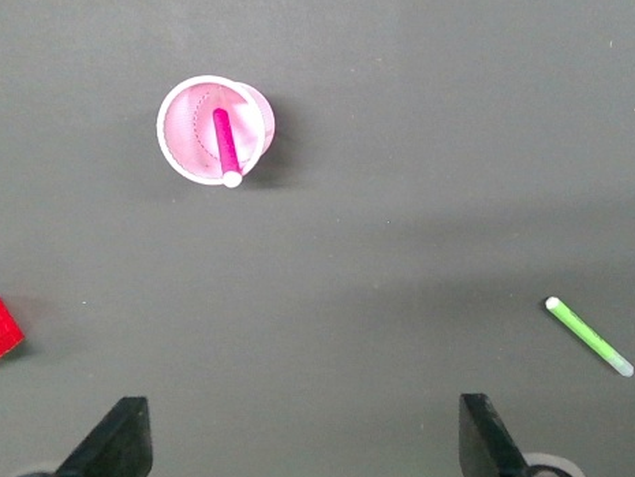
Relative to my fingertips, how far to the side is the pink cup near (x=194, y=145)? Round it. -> Estimate: 13 centimetres left.
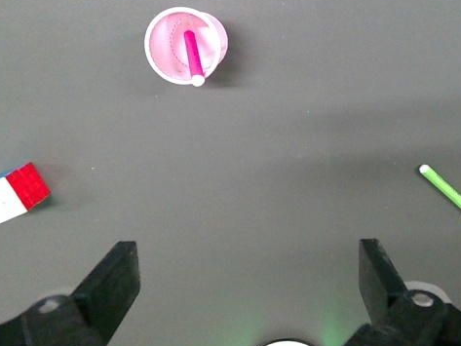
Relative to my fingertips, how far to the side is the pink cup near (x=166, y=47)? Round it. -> Estimate: 14 centimetres left.
